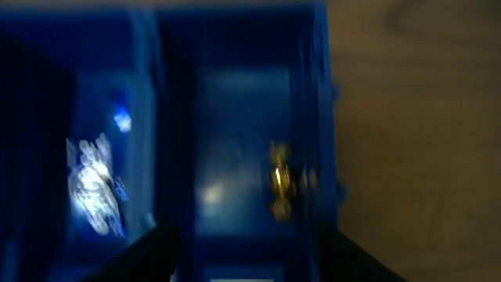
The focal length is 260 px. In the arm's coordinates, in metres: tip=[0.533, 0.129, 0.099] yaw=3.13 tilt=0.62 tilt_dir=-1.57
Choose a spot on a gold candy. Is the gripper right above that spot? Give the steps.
Gold candy: pixel (280, 186)
Going straight down, the gripper lands at: (251, 198)
Offset right in the image ≈ 0.022 m
Offset up in the image ≈ 0.010 m
Image right, in the arm's axes = (cos(yaw), sin(yaw)) = (cos(3.13), sin(3.13)) = (-1.000, 0.012)
Image up, in the arm's axes = (-sin(yaw), cos(yaw)) = (-0.012, -1.000)
Move = offset right × image right + offset up × image up = 0.022 × (-1.000, 0.012) + 0.010 × (-0.012, -1.000) = (-0.022, -0.010) m
Goal = tip + move = (0.533, 0.129) + (-0.022, -0.010) = (0.511, 0.119) m
Distance to move = √((-0.022)² + (-0.010)²) = 0.024 m
Lined up (within 0.02 m)? 0.024 ≥ 0.02, so no
